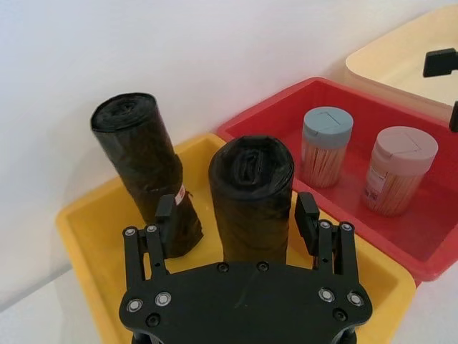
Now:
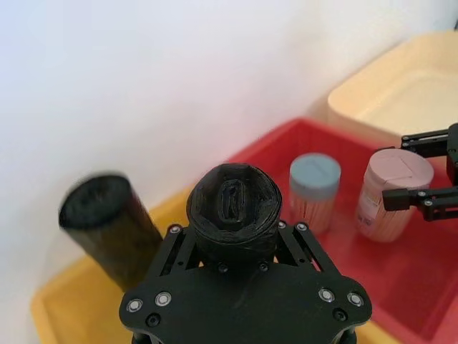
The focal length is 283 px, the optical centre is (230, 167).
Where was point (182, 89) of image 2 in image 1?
[205, 29]
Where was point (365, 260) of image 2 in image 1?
[370, 210]
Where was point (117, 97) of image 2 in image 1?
[144, 28]
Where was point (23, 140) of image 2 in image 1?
[56, 57]
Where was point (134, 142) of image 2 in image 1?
[156, 77]
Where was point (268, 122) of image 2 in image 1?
[284, 78]
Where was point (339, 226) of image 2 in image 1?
[347, 180]
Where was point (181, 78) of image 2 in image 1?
[205, 18]
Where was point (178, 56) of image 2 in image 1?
out of view
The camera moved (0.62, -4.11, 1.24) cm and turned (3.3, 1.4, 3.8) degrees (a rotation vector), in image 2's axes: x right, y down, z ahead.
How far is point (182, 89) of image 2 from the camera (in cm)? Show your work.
Same point in image 1: (205, 29)
Lens distortion: small
Corrected for the turn = (205, 29) rotated by (-3.3, -1.4, -3.8) degrees = (190, 50)
Disparity in y = 50 − 89 = -39 px
Pixels from centre = 50 − 167 = -117 px
Depth = (focal length × move down − pixels from centre × move ahead) / disparity = (283 × (-4.11) − (-117) × 1.24) / (-39) = (-1163.13 − (-145.08)) / (-39) = -1018.05 / (-39) = 26.1 cm
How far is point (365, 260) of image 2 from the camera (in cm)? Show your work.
Same point in image 1: (370, 210)
Lens distortion: small
Corrected for the turn = (370, 210) rotated by (-3.3, -1.4, -3.8) degrees = (366, 217)
Disparity in y = 217 − 260 = -43 px
Pixels from centre = 217 − 167 = 50 px
Depth = (focal length × move down − pixels from centre × move ahead) / disparity = (283 × (-4.11) − 50 × 1.24) / (-43) = (-1163.13 − 62) / (-43) = -1225.13 / (-43) = 28.5 cm
